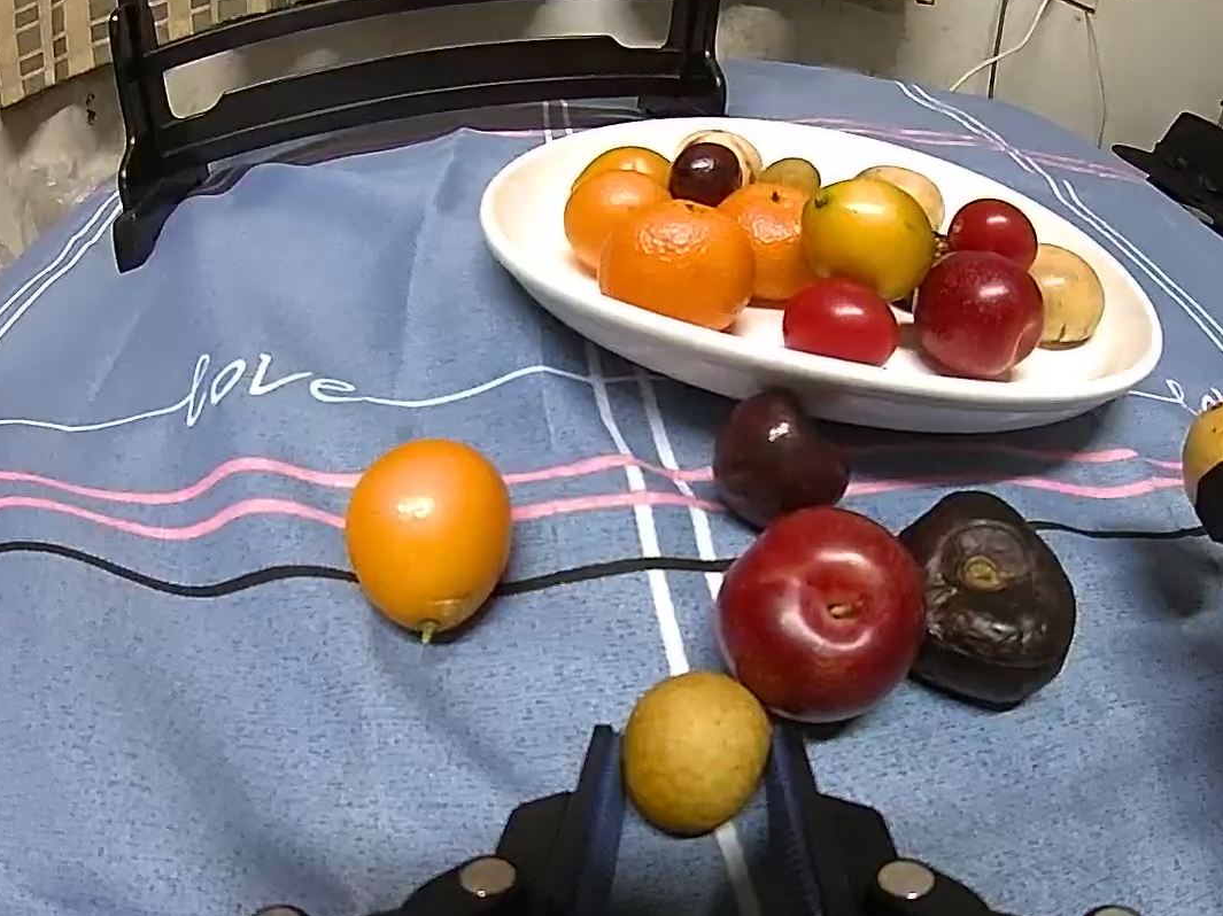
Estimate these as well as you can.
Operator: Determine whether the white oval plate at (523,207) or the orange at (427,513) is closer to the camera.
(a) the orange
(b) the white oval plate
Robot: a
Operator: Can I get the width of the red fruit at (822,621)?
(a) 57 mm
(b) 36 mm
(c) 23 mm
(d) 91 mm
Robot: b
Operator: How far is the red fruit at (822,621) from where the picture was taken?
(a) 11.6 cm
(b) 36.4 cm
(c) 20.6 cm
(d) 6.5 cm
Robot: a
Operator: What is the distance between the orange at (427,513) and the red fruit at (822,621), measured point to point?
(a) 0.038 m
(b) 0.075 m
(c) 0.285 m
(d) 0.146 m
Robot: b
